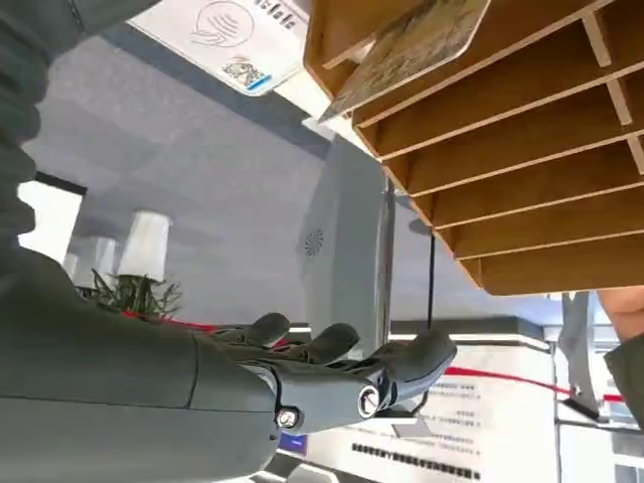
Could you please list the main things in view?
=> Robotic hand, slotted wooden holder, white sign, green plant, grey floor, printed wall panel
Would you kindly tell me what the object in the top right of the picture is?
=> It is a brown wooden holder divided into several slots.
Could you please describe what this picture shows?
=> A dark robotic hand reaches across an indoor space with a grey floor, near a brown wooden holder divided into slots, and the scene appears upside down.
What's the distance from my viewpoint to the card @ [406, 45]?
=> It's about 139 millimeters away.
